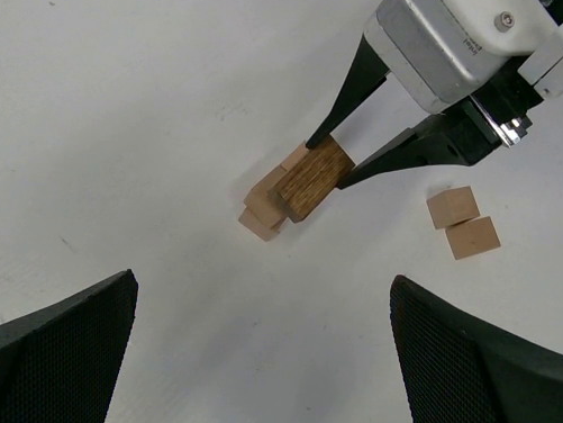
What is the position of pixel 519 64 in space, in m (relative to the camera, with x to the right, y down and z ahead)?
(0.075, -0.046, 0.140)

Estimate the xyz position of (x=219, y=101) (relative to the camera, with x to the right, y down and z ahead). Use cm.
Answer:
(-5.5, -9.6, 39.2)

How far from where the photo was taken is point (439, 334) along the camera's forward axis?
0.10 meters

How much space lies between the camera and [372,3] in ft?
1.56

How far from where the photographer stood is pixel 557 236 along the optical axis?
45.6cm

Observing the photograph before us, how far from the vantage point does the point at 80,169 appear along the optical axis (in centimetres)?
34.0

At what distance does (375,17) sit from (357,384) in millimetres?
292

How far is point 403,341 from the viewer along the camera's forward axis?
13.0cm

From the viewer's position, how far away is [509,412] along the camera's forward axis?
7.0cm

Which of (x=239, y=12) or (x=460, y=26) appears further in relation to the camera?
(x=239, y=12)

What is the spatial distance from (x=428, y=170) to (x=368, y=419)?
0.24 m

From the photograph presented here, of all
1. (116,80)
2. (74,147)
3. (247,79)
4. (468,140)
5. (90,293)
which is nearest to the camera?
(90,293)

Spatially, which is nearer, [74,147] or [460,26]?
[460,26]

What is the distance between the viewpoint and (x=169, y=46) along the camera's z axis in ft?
1.29

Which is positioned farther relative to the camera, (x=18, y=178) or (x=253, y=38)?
(x=253, y=38)

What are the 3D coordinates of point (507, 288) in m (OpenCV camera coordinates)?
(0.218, 0.074, 0.420)

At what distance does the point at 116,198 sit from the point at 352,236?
0.20m

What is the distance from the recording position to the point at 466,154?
204 millimetres

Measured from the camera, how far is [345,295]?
37.1 cm

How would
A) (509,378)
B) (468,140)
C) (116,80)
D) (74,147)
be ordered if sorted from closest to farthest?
(509,378) → (468,140) → (74,147) → (116,80)

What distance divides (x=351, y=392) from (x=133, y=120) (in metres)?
0.28

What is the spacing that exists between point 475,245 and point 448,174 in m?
0.08

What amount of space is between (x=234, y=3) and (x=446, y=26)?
0.34 m
